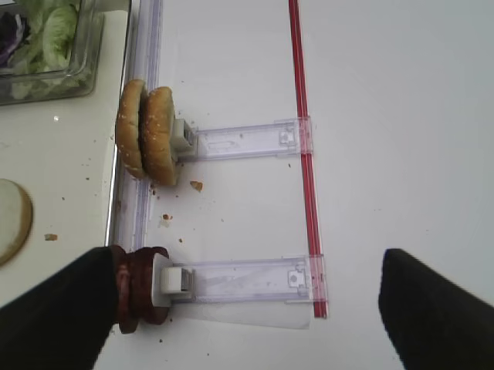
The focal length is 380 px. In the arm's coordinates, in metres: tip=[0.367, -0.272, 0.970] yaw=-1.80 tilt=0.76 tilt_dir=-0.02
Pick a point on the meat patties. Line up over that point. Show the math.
Meat patties: pixel (140, 296)
Going straight down, the gripper lands at: (295, 301)
Gap right in the image ≈ -0.113 m
Gap up in the image ≈ 0.002 m
Image right, in the arm's axes = (cos(yaw), sin(yaw)) = (cos(-1.80), sin(-1.80)) = (-0.227, -0.974)
Image up, in the arm's axes = (-sin(yaw), cos(yaw)) = (0.974, -0.227)
Move = gap right * image right + gap up * image up = -0.113 * (-0.227, -0.974) + 0.002 * (0.974, -0.227) = (0.028, 0.110) m
Target = tip + move = (0.367, -0.272) + (0.028, 0.110) = (0.395, -0.162) m
Length of the move = sqrt(0.028^2 + 0.110^2) = 0.114 m
Lined up to begin with (within 0.02 m)? 0.114 >= 0.02, so no
